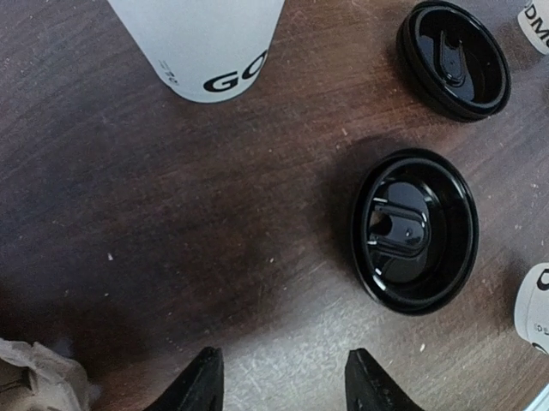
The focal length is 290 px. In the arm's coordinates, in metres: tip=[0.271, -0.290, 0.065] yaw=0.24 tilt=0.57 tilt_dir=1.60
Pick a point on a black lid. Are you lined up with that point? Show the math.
Black lid: pixel (452, 60)
Where the gripper would land: (271, 326)
Error right in the image ≈ 0.122 m
Error up in the image ≈ 0.170 m
Image right, in the arm's axes = (cos(yaw), sin(yaw)) = (cos(0.24), sin(0.24)) = (0.971, 0.238)
Image up, in the arm's axes = (-sin(yaw), cos(yaw)) = (-0.238, 0.971)
Move = error right * image right + error up * image up = 0.122 * (0.971, 0.238) + 0.170 * (-0.238, 0.971) = (0.078, 0.194) m
New position = tip + move = (0.271, -0.290) + (0.078, 0.194) = (0.349, -0.096) m
Length of the move = sqrt(0.078^2 + 0.194^2) = 0.209 m
Lined up (within 0.02 m)? 0.209 >= 0.02, so no
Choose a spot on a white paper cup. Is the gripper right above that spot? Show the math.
White paper cup: pixel (207, 46)
Where the gripper would land: (271, 326)
Error right in the image ≈ -0.033 m
Error up in the image ≈ 0.115 m
Image right, in the arm's axes = (cos(yaw), sin(yaw)) = (cos(0.24), sin(0.24)) = (0.971, 0.238)
Image up, in the arm's axes = (-sin(yaw), cos(yaw)) = (-0.238, 0.971)
Move = error right * image right + error up * image up = -0.033 * (0.971, 0.238) + 0.115 * (-0.238, 0.971) = (-0.059, 0.104) m
New position = tip + move = (0.271, -0.290) + (-0.059, 0.104) = (0.212, -0.186) m
Length of the move = sqrt((-0.059)^2 + 0.104^2) = 0.120 m
Lined up (within 0.02 m)? 0.120 >= 0.02, so no
